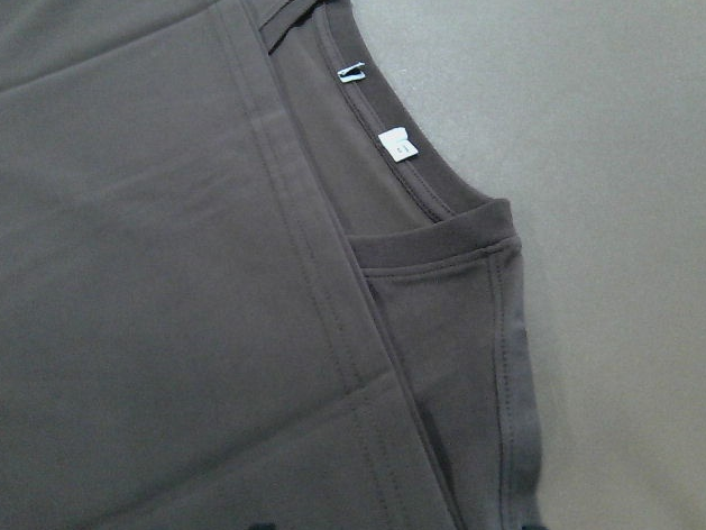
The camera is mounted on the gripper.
Estimate the distance from the camera to the spot at 301,493. I need it in cm. Reply in plain English. Answer: Looks like 19.1 centimeters.
Estimate the distance from the camera to the spot at 616,422. I need it in cm. Reply in plain English. Answer: Looks like 18.6 centimeters.
Estimate the distance from the camera to the spot at 681,174. I need it in cm. Reply in plain English. Answer: Looks like 22.2 centimeters.
Estimate the distance from the camera to the spot at 686,158. I need it in cm. Reply in plain English. Answer: Looks like 22.5 centimeters.
Estimate the distance from the camera to the spot at 649,294. I need it in cm. Reply in plain English. Answer: Looks like 20.3 centimeters.
Estimate the distance from the camera to the spot at 539,26. I need it in cm. Reply in plain English. Answer: Looks like 27.1 centimeters.
Camera distance of the spot at 559,128? I need it in cm. Reply in plain English. Answer: 24.3 centimeters from the camera.
If you stretched a string from the spot at 681,174 straight to the spot at 649,294, how long would it be? I need it in cm. Reply in plain English. Answer: It comes to 6.0 centimeters.
